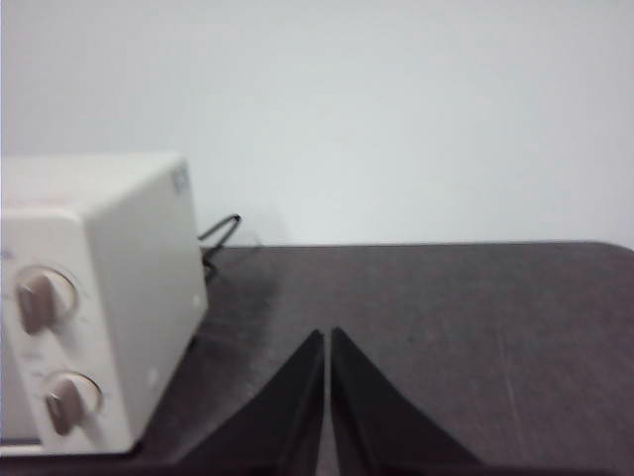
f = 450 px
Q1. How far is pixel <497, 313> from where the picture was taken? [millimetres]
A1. 538 mm

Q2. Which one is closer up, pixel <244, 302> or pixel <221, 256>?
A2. pixel <244, 302>

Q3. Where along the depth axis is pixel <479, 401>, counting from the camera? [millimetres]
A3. 398 mm

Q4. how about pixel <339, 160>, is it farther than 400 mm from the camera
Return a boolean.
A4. true

